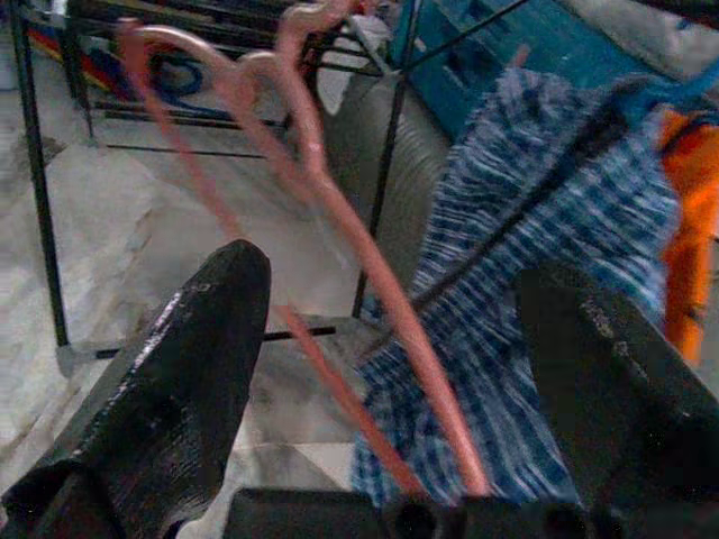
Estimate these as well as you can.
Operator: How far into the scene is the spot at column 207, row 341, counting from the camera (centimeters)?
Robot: ~6.7 cm.
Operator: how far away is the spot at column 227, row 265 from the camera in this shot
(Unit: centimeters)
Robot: ~8.5 cm.
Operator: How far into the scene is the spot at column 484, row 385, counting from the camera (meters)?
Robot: ~0.318 m.
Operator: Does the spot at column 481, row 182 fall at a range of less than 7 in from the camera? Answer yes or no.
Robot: No.
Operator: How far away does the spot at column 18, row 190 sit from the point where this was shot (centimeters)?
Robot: ~100.3 cm.
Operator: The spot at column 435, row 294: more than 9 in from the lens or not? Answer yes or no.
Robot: Yes.
